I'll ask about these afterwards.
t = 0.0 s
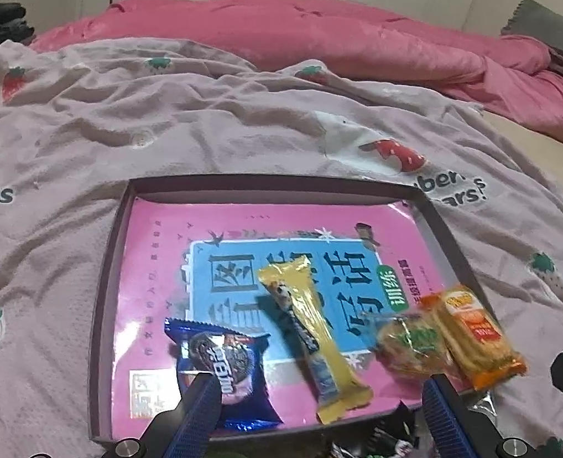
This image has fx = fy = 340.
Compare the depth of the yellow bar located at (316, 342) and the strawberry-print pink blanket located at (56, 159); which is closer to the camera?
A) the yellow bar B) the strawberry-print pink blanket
A

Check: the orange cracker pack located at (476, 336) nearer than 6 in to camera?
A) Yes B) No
B

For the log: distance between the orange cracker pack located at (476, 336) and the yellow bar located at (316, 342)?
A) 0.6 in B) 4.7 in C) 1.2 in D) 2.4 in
B

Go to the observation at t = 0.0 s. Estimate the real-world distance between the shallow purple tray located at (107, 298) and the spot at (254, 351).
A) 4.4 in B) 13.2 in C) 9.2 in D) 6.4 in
A

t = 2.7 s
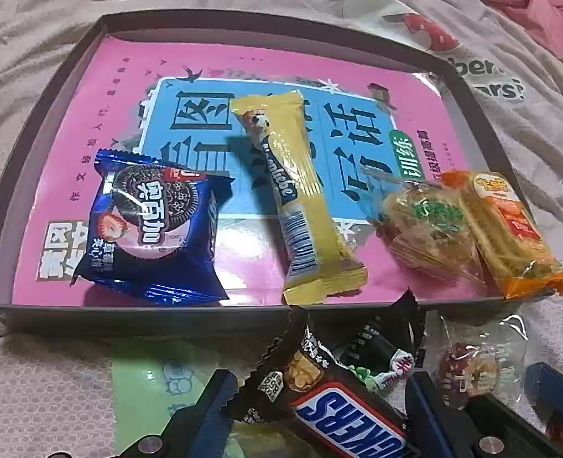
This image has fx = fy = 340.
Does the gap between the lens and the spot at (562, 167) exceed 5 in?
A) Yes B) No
A

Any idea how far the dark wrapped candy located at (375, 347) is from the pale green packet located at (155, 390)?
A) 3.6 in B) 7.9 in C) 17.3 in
A

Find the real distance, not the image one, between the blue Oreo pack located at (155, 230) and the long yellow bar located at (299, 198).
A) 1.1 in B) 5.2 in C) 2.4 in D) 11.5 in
C

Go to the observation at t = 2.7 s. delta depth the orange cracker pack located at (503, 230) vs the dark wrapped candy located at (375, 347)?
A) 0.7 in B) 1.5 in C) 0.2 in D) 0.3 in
B

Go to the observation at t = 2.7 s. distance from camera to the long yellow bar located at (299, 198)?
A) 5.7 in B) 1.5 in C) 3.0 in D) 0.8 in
A

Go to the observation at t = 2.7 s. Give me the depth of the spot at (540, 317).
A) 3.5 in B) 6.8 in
B

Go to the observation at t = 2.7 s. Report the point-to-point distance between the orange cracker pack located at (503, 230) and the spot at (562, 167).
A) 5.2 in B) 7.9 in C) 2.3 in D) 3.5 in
B

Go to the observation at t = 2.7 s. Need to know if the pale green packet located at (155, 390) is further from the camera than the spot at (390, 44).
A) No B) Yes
A

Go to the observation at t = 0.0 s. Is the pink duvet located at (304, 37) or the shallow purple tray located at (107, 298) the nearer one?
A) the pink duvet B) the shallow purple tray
B

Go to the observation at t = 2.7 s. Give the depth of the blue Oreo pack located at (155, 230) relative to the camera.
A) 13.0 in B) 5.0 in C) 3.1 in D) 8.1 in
B

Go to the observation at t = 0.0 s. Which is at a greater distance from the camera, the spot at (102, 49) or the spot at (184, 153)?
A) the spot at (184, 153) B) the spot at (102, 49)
B

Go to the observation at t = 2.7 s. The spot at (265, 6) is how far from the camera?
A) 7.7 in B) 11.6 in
B

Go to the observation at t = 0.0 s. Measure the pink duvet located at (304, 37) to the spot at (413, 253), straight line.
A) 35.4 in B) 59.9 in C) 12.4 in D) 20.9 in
D

